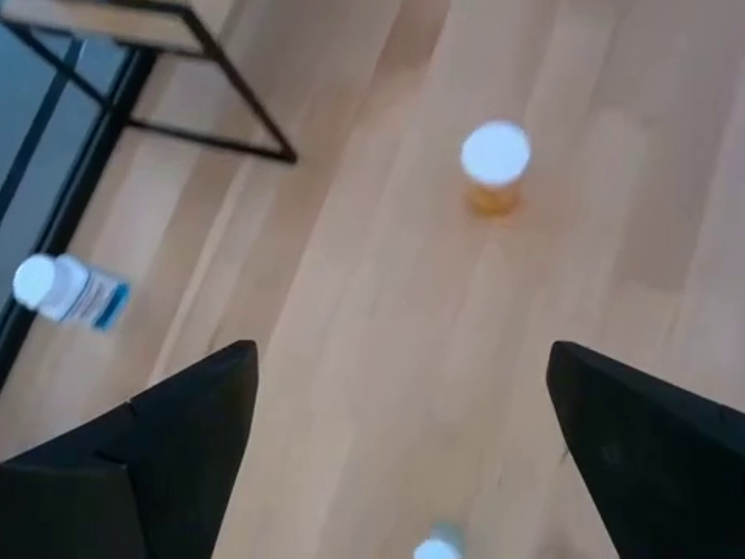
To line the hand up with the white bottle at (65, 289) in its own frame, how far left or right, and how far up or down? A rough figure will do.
243 millimeters left / 85 millimeters down

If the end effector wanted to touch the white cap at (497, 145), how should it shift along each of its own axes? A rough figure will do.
86 millimeters right / 28 millimeters up / 258 millimeters forward

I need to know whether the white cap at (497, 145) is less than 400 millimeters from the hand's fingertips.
yes

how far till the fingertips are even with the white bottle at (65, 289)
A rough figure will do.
about 277 millimeters

